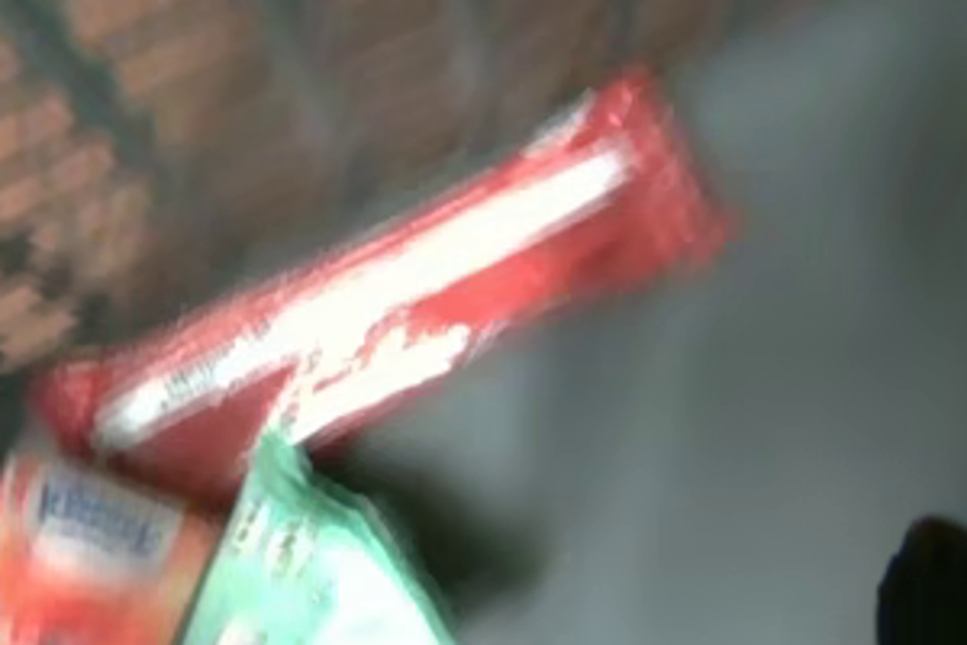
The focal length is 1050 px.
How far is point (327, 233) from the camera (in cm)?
27.5
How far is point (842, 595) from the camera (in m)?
0.258
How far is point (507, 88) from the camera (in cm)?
25.0
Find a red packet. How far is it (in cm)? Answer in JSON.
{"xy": [591, 217], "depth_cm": 27.9}
